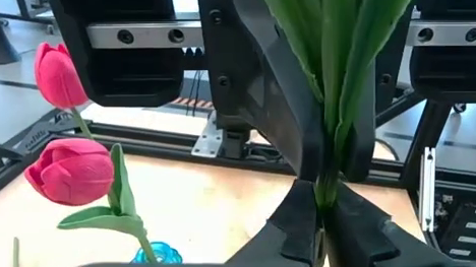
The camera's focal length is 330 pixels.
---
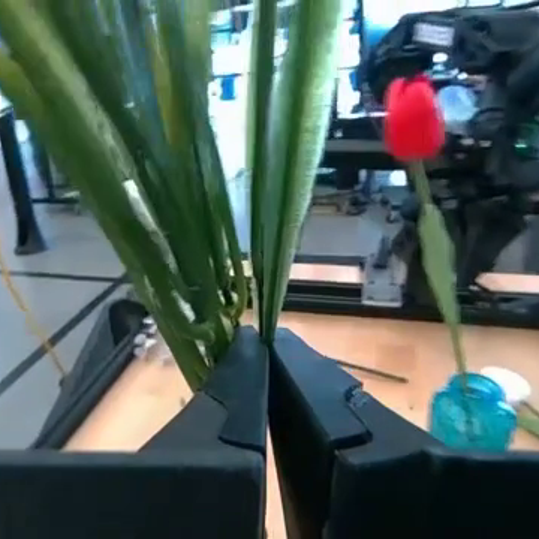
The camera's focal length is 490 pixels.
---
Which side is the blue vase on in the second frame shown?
right
